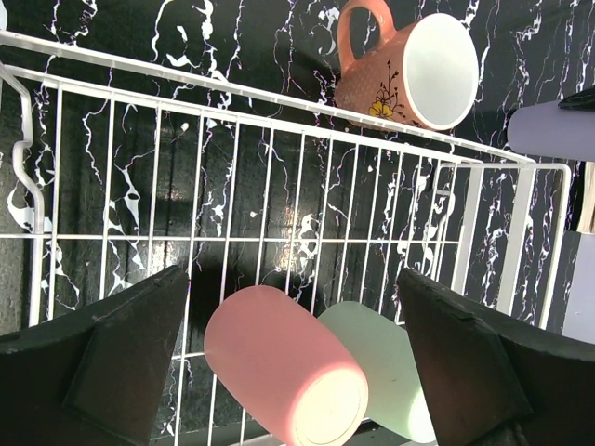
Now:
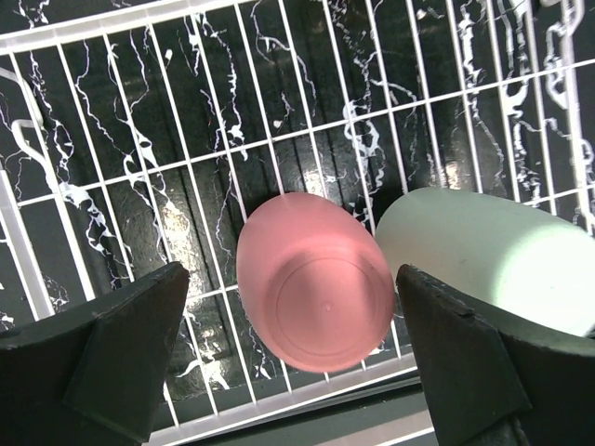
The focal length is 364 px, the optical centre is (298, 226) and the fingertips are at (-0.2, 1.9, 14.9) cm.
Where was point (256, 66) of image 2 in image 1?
[251, 163]
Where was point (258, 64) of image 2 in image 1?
[254, 163]
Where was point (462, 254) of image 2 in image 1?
[393, 374]
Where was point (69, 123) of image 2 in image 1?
[60, 151]
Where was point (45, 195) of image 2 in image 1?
out of view
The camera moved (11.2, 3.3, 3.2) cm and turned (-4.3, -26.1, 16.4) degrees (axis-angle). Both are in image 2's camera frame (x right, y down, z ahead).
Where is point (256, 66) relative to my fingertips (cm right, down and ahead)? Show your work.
Same point in image 1: (251, 163)
Lens distortion: small
Without the rotation = (251, 163) rotated by (4.3, 26.1, -16.4) degrees = (398, 124)
Shift in x = 398 - 256 = 142 px
Pixels from centre = 398 - 298 = 100 px
Depth = (focal length * move right - pixels from centre * move ahead) / shift = (364 * 11.2 - 100 * 3.2) / 142 = (4076.8 - 320) / 142 = 3756.8 / 142 = 26.5 cm
Right of the camera ≈ -3.1 cm
Down from the camera ≈ -11.8 cm
Offset = (right, down, depth) - fingertips = (-3.1, -11.8, 26.5) - (-0.2, 1.9, 14.9) = (-2.9, -13.7, 11.6) cm
Would closing now pinch that exact spot? no
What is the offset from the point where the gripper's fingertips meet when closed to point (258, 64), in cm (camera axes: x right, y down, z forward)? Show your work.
Same point in image 1: (254, 163)
Lens distortion: small
Without the rotation = (254, 163) rotated by (4.3, 26.1, -16.4) degrees = (401, 122)
Shift in x = 401 - 258 = 143 px
Pixels from centre = 401 - 298 = 103 px
Depth = (focal length * move right - pixels from centre * move ahead) / shift = (364 * 11.2 - 103 * 3.2) / 143 = (4076.8 - 329.6) / 143 = 3747.2 / 143 = 26.2 cm
Right of the camera = (x - centre x) * depth / focal length = (258 - 298) * 26.2 / 364 = -2.9 cm
Down from the camera = (y - centre y) * depth / focal length = (64 - 226) * 26.2 / 364 = -11.7 cm
Offset = (right, down, depth) - fingertips = (-2.9, -11.7, 26.2) - (-0.2, 1.9, 14.9) = (-2.7, -13.6, 11.3) cm
Would closing now pinch that exact spot? no
